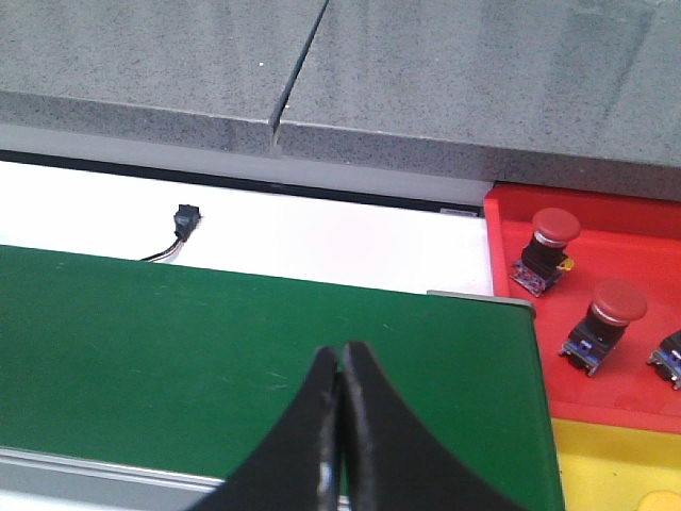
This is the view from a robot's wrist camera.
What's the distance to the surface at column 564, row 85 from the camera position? 56.4 centimetres
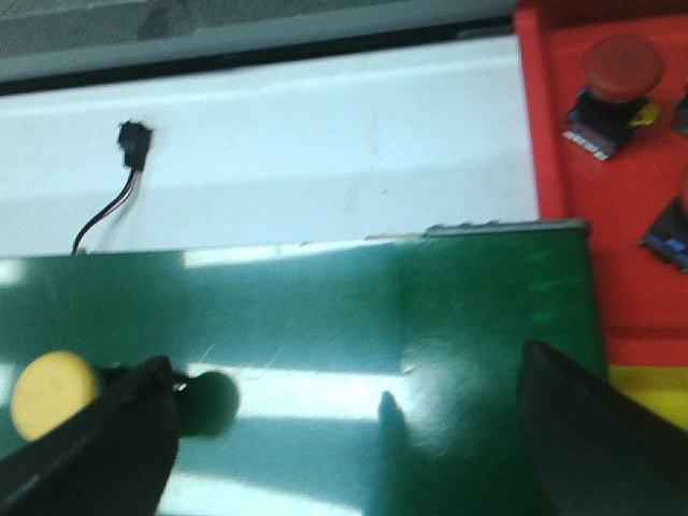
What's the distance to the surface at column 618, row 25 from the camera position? 35.9 centimetres
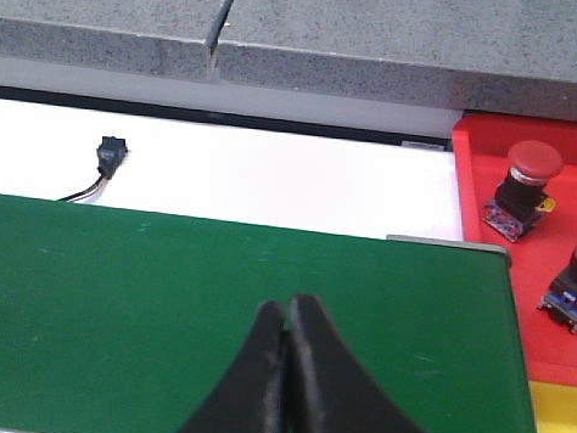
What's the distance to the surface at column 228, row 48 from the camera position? 48.6 centimetres
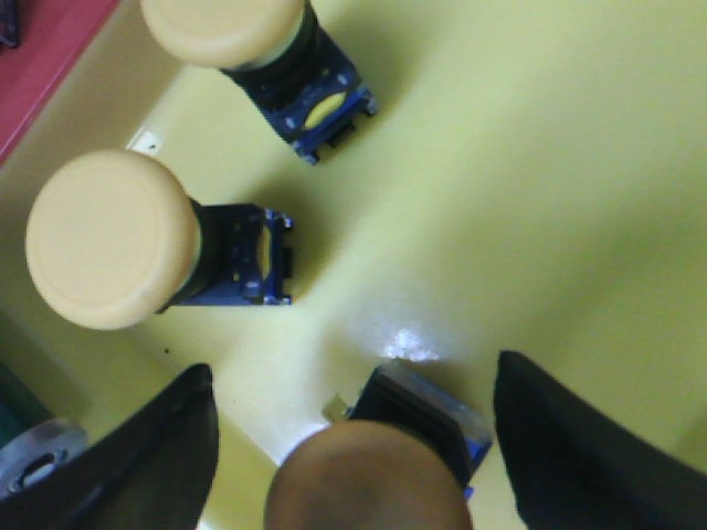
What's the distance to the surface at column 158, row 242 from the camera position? 11.2 centimetres
